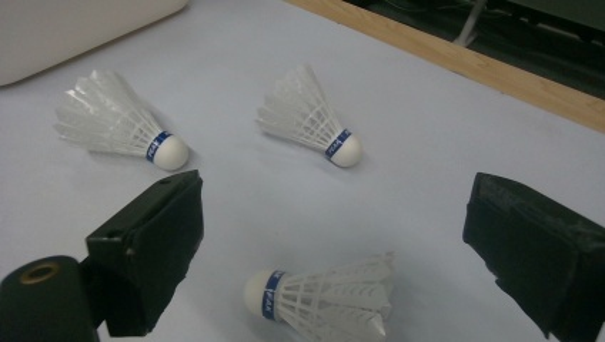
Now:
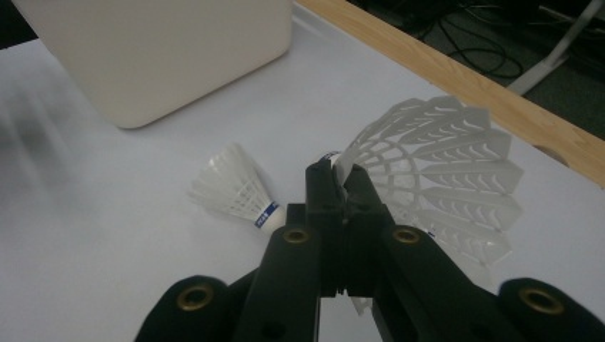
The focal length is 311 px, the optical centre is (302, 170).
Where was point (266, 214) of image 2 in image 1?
[156, 143]
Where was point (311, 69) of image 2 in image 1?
[214, 19]
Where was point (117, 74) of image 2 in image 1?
out of view
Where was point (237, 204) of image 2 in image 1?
[120, 135]
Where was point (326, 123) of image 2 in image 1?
[231, 64]
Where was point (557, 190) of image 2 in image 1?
[464, 99]
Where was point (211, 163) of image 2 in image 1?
[77, 87]
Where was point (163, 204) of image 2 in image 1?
[37, 158]
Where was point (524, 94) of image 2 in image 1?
hidden
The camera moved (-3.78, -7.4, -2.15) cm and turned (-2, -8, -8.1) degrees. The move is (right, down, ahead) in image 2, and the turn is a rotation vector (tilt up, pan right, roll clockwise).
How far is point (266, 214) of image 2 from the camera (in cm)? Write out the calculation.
Match in image 1: (156, 143)
Lens distortion: small
Corrected for the turn = (156, 143) rotated by (2, 8, 8.1) degrees = (211, 117)
Shift in y = 117 - 214 = -97 px
Pixels from centre = 117 - 170 = -53 px
Depth = (focal length × move down - pixels from centre × move ahead) / shift = (311 × (-7.4) - (-53) × (-2.15)) / (-97) = (-2301.4 - 113.95) / (-97) = -2415.35 / (-97) = 24.9 cm
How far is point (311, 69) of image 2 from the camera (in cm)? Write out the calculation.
Match in image 1: (214, 19)
Lens distortion: small
Corrected for the turn = (214, 19) rotated by (2, 8, 8.1) degrees = (281, 1)
Shift in y = 1 - 69 = -68 px
Pixels from centre = 1 - 170 = -169 px
Depth = (focal length × move down - pixels from centre × move ahead) / shift = (311 × (-7.4) - (-169) × (-2.15)) / (-68) = (-2301.4 - 363.35) / (-68) = -2664.75 / (-68) = 39.2 cm
